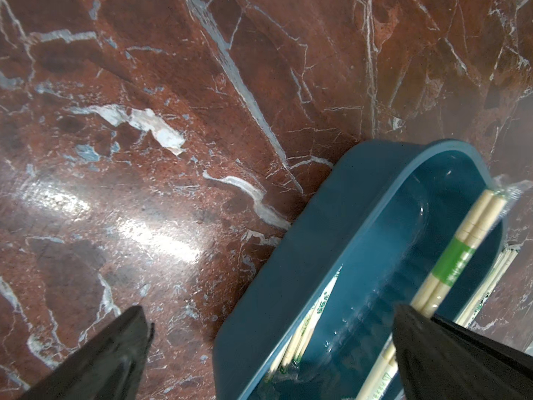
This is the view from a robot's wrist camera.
how far forward must the claw go to be level with the green label at column 458, row 253 0.041 meters
Is the green label at column 458, row 253 to your left, gripper-wise? no
